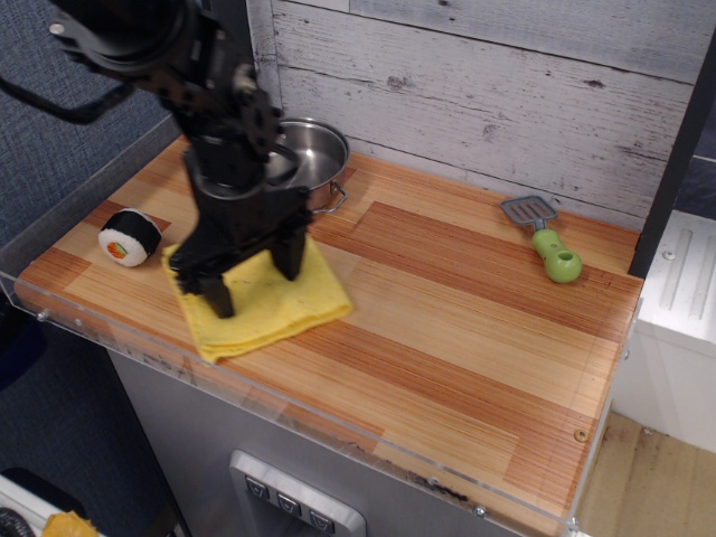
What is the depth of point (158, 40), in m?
0.255
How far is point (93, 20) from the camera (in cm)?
24.6
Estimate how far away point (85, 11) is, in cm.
23.9
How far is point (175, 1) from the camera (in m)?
0.255
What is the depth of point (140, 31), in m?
0.250
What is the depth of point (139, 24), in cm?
24.3
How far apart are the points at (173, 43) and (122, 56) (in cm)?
2.1
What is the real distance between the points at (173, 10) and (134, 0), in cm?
2.2
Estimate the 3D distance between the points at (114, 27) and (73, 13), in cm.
1.4
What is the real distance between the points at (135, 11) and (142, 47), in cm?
2.1
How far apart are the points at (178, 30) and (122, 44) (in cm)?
2.2
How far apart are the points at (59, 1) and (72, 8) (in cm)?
0.5
